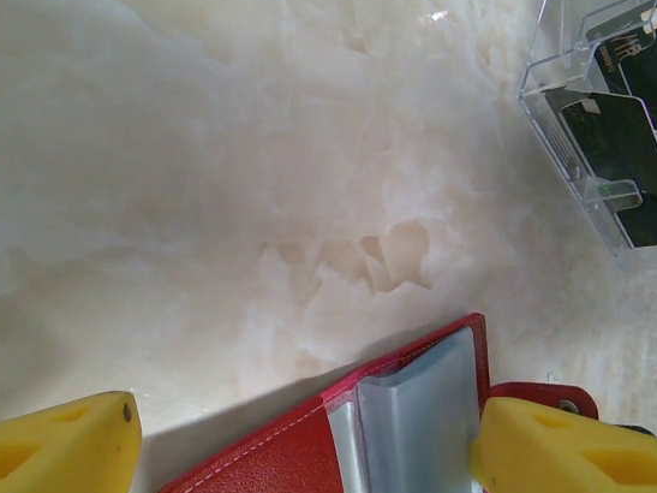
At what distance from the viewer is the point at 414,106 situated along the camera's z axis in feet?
0.609

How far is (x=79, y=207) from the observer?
10.4 cm

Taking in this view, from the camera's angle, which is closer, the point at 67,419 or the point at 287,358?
the point at 67,419

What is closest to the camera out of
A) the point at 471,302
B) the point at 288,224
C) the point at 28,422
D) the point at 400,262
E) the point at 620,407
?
the point at 28,422

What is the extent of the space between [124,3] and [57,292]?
7.0cm

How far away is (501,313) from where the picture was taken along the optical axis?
0.237 m

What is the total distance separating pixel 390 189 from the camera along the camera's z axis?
177mm

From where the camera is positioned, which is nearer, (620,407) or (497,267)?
(497,267)

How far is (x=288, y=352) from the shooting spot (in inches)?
5.76

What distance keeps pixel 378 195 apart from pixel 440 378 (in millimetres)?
72

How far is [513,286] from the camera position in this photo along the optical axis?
0.802ft

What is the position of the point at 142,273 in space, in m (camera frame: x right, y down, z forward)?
(-0.046, 0.007, 0.114)

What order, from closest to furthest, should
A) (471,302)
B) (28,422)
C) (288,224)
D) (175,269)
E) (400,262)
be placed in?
(28,422), (175,269), (288,224), (400,262), (471,302)

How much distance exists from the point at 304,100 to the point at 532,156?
158 mm

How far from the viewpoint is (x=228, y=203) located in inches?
5.14

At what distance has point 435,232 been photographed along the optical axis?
19.7cm

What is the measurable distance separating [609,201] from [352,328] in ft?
0.753

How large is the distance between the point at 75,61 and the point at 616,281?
0.374 metres

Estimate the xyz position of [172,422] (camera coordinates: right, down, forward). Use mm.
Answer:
(-41, 46, 120)

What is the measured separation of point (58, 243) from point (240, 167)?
2.04 inches

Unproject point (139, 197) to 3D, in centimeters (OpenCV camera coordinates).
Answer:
(-4.6, -1.2, 11.3)

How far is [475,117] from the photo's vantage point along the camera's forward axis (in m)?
0.216

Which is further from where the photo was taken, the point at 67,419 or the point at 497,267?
the point at 497,267
